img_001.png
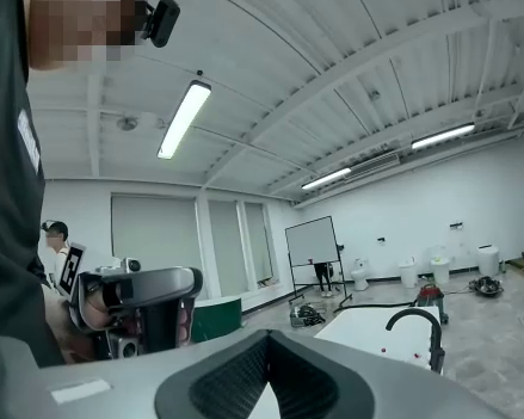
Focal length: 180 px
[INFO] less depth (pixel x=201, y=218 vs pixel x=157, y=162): pixel x=157, y=162
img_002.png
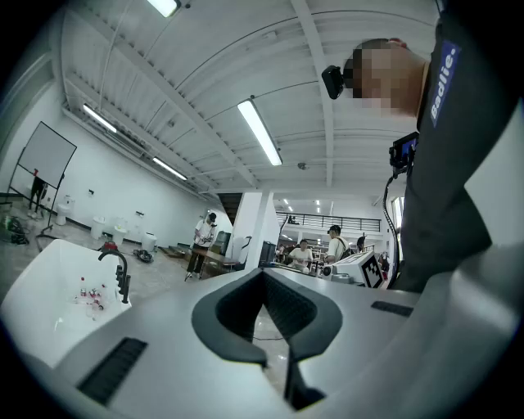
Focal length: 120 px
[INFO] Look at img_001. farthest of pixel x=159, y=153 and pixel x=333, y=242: pixel x=333, y=242
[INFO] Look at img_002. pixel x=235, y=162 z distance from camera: 273 centimeters
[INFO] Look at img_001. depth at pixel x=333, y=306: 301 centimeters
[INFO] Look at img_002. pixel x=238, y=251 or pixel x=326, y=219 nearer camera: pixel x=238, y=251
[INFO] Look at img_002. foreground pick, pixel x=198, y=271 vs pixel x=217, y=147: pixel x=217, y=147
